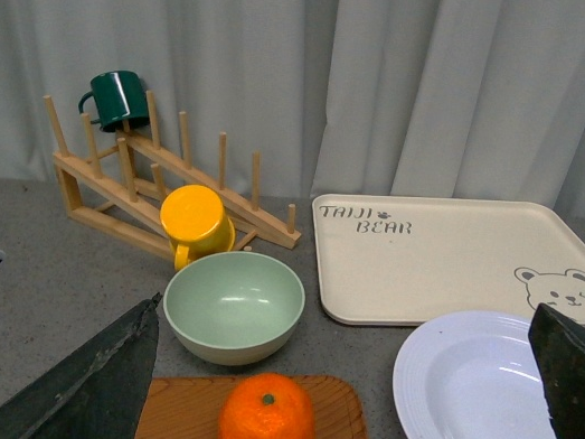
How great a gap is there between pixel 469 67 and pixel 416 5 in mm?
108

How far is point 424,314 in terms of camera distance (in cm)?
51.1

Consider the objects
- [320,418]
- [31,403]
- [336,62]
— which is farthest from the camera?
[336,62]

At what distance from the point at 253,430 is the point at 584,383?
0.255 meters

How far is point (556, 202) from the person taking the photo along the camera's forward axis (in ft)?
2.449

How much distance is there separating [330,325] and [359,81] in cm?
33.4

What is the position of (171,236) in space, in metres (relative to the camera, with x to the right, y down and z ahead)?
(-0.125, 0.018, 0.463)

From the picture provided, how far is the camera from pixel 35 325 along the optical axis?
470 millimetres

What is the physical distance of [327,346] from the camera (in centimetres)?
46.4

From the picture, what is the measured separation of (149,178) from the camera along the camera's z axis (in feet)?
2.344

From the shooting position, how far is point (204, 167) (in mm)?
709

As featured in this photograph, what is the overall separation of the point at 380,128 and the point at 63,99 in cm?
47.5

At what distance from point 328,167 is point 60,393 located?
2.100ft

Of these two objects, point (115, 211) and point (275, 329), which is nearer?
point (275, 329)

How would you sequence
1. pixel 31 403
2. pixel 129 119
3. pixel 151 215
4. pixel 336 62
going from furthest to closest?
pixel 129 119
pixel 336 62
pixel 151 215
pixel 31 403

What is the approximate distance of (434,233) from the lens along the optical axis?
657 millimetres

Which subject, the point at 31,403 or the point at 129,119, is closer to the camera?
the point at 31,403

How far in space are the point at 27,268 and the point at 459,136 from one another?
0.611 meters

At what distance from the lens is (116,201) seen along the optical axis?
0.565 m

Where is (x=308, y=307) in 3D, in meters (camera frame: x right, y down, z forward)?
(0.018, 0.102, 0.513)

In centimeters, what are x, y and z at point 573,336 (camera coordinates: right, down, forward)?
(5.4, 2.2, 8.3)

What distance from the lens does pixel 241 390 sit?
322 mm
